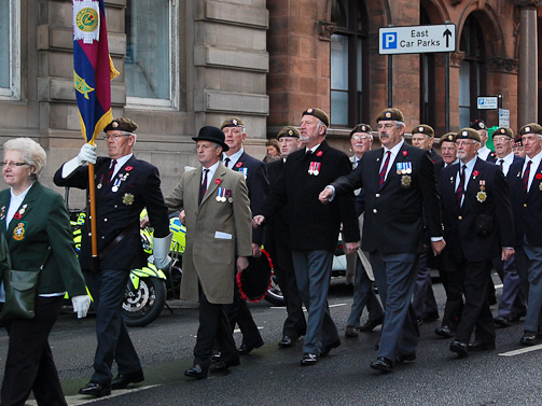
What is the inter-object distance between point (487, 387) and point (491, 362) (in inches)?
82.9

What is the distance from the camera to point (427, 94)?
52191 mm

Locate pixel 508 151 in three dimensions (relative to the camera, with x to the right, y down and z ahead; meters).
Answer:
(2.68, -0.58, 23.19)

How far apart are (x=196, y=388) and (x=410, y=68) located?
31274 mm

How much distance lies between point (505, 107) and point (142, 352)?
38093mm

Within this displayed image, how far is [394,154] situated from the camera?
17510 mm

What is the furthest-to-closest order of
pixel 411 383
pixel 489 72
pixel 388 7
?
pixel 489 72 → pixel 388 7 → pixel 411 383

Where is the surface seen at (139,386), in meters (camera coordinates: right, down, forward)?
(-1.01, 1.40, 15.78)

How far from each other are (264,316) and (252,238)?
6.11 meters

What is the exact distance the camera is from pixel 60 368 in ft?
57.1

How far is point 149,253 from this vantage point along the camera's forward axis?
2368 cm

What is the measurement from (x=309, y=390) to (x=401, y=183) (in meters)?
2.64

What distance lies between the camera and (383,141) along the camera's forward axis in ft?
57.4

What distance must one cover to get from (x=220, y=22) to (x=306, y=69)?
390 centimetres

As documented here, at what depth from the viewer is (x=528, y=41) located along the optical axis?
55.7 meters

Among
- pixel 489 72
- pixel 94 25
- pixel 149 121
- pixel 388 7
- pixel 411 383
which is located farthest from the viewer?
pixel 489 72

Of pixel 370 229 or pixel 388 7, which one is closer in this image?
pixel 370 229

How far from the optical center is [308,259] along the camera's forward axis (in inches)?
701

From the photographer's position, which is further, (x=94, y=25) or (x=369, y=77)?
(x=369, y=77)

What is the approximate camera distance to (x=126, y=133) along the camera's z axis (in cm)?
1591

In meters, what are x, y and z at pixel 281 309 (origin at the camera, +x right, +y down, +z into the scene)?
(0.13, 1.31, 25.34)

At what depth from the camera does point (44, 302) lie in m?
12.8

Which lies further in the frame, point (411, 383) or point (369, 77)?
point (369, 77)
